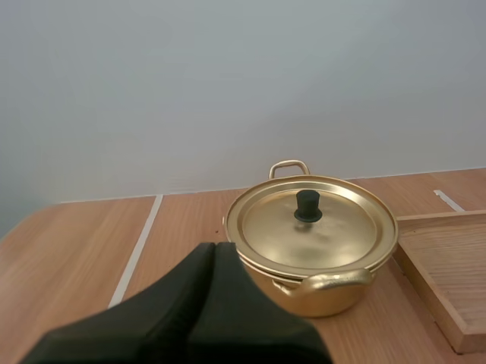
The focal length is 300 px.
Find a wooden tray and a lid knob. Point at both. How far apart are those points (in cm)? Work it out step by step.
Wooden tray: at (441, 252), depth ~ 33.2 cm
Lid knob: at (307, 212), depth ~ 29.0 cm
Gap in the image plane ~ 16.9 cm
Depth gap = 33.2 - 29.0 = 4.2 cm
Total distance = sqrt(gap in the image plane**2 + depth gap**2) = sqrt(16.9**2 + 4.2**2) = 17.4 cm
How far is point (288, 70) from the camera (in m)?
0.428
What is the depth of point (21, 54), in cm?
40.4
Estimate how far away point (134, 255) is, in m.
0.382
